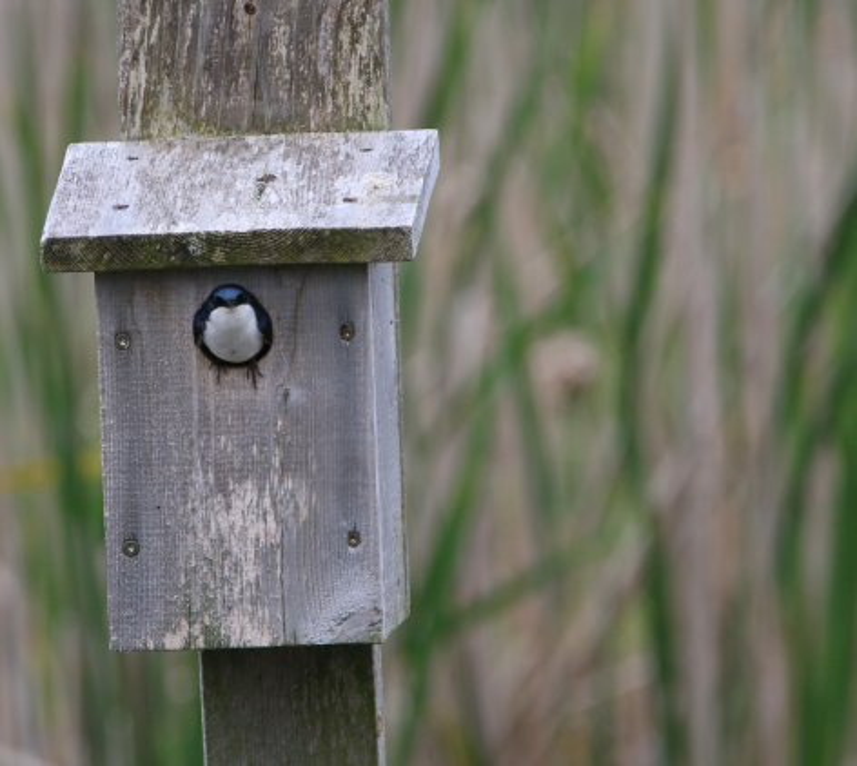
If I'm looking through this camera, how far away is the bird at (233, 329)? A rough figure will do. 0.93 metres
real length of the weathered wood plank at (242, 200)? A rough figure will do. 0.19 metres
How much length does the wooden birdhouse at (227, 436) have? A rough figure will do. 0.25 metres
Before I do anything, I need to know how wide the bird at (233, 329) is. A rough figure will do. 0.04 metres
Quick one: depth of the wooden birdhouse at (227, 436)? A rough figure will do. 0.96 metres
